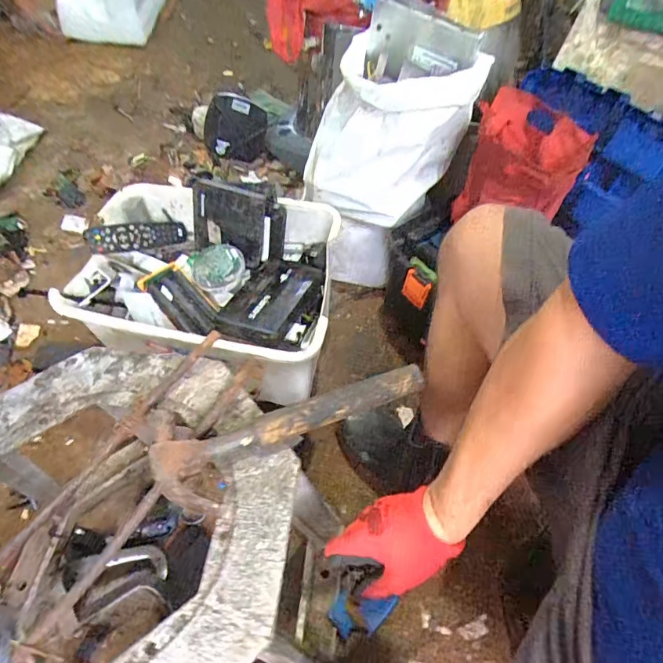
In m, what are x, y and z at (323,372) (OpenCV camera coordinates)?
(-0.017, 0.085, 0.949)

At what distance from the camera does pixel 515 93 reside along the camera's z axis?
83.9cm

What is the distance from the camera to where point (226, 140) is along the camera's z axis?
50.52 inches

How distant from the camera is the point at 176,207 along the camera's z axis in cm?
88.1

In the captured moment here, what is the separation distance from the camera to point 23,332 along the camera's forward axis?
0.953m

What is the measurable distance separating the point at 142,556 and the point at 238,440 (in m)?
0.408

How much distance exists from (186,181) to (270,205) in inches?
20.58

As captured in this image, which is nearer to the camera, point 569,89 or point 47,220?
point 569,89

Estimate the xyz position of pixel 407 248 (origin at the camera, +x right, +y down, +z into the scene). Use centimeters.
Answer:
(15.2, -16.7, 93.0)

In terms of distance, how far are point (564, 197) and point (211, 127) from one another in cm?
92.3

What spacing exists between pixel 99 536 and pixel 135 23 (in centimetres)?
148.9

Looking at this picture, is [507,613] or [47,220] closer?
[507,613]

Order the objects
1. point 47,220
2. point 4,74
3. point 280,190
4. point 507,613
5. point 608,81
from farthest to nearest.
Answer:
point 4,74
point 280,190
point 47,220
point 608,81
point 507,613

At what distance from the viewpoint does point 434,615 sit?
0.716 meters

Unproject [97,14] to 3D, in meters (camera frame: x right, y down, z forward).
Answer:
(-0.737, -0.999, 1.455)

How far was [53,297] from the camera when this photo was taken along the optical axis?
71.6 centimetres

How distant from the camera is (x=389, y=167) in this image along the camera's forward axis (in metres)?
0.844

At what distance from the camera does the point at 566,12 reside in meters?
1.039

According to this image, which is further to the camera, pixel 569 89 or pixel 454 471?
pixel 569 89

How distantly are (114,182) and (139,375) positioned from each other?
75.5cm

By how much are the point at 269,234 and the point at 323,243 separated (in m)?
0.114

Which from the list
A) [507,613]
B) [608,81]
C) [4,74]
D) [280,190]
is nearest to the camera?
[507,613]

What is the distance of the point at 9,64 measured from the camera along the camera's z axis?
1.476 metres
